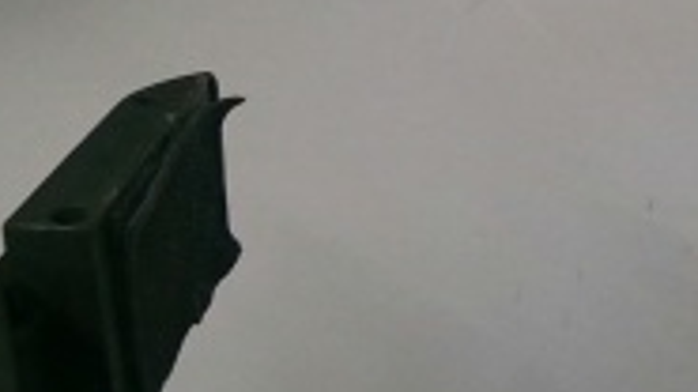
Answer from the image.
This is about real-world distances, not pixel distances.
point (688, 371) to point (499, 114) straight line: 3.0 inches
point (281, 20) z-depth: 9.5 inches
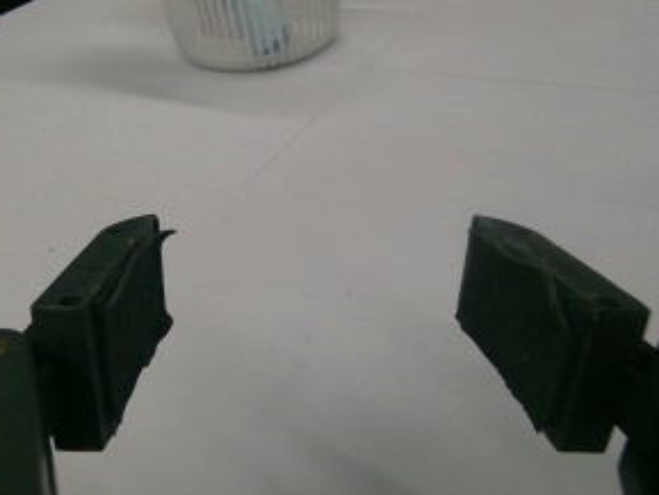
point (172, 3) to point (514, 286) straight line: 12.6 inches
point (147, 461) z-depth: 5.4 inches
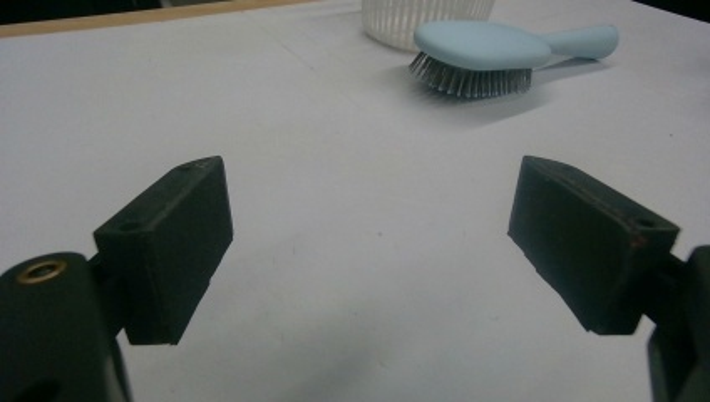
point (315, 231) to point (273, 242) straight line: 0.8 inches
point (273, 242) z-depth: 6.6 inches
